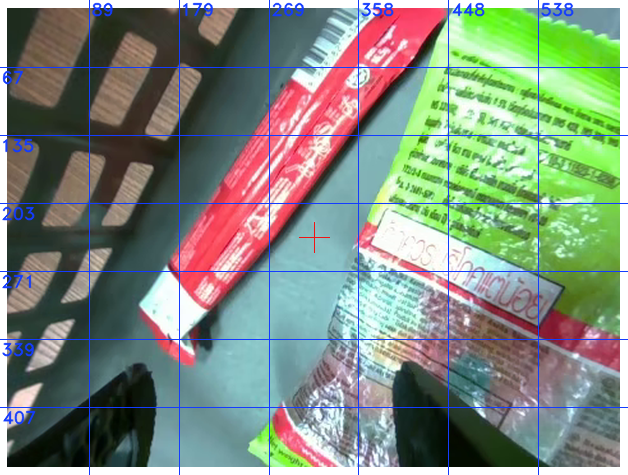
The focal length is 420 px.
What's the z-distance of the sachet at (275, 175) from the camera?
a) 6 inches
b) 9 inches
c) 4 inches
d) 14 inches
a) 6 inches
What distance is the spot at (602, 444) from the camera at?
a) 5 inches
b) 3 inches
a) 5 inches
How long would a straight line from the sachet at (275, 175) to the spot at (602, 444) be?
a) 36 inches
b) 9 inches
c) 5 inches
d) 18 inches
c) 5 inches
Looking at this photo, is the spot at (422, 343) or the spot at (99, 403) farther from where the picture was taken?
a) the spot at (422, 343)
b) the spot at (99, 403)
a) the spot at (422, 343)
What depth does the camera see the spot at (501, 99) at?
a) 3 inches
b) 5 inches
b) 5 inches
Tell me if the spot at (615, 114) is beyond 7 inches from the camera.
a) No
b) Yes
a) No
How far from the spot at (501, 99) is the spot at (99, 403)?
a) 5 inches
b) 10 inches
a) 5 inches
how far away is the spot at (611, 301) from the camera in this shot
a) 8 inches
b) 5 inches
b) 5 inches
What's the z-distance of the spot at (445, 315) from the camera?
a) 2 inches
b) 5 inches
b) 5 inches
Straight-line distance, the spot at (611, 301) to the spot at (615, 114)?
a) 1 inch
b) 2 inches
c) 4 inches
b) 2 inches
